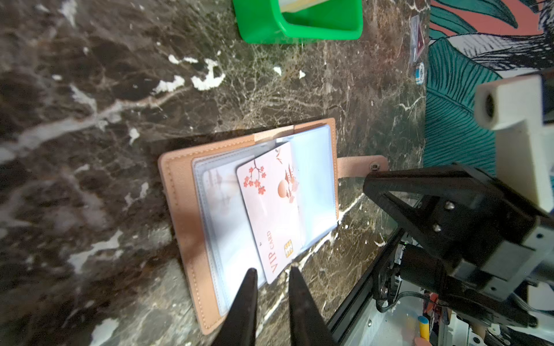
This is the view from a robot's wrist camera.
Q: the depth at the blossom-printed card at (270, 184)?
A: Maybe 0.14 m.
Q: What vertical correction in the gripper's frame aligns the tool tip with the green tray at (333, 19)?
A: The gripper should go 0.11 m up.
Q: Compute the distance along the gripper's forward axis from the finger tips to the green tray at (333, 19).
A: That'd be 0.11 m.
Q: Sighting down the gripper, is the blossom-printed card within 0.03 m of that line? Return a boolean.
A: True
